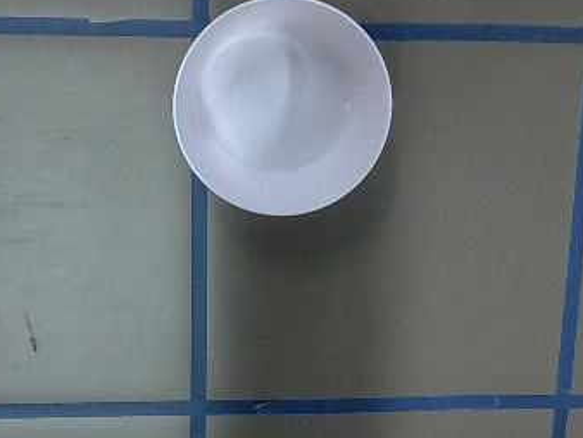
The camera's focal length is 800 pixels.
Check if the surface at (482,373) is closer to camera than the surface at (47,76).
=> Nope.
The surface at (380,345) is how far from the camera?
=> 51.5 centimeters.
Is it the case that the surface at (307,209) is closer to the camera than the surface at (480,331)?
=> Yep.
